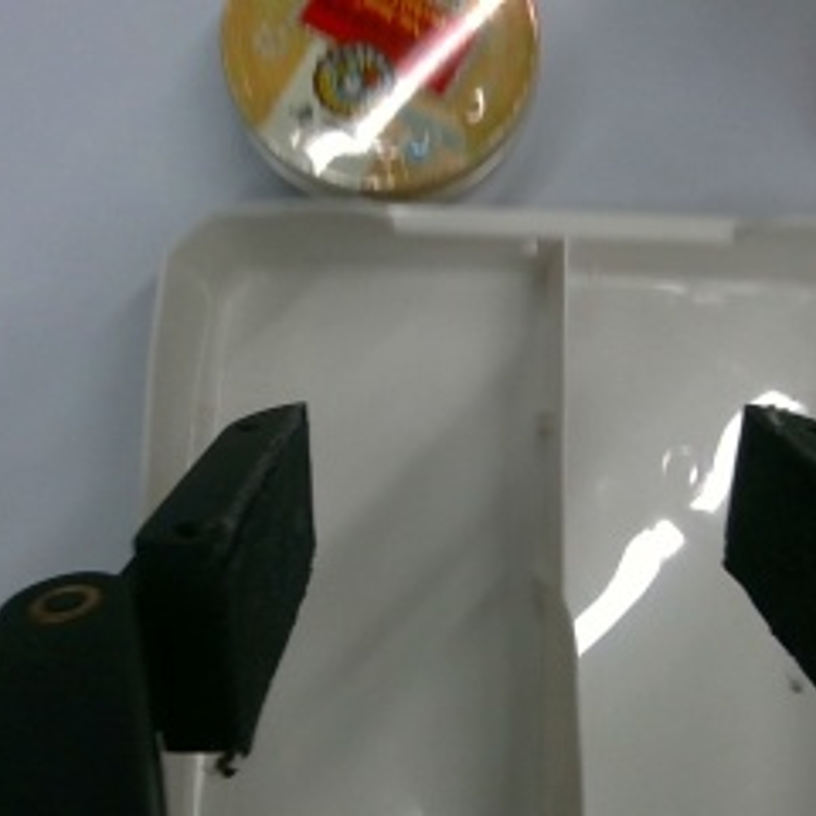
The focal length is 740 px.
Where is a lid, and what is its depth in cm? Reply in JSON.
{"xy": [382, 86], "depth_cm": 16.1}
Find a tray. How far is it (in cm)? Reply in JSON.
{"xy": [535, 668], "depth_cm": 17.8}
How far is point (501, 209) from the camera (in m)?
0.183
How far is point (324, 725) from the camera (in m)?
0.176
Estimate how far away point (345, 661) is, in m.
0.177
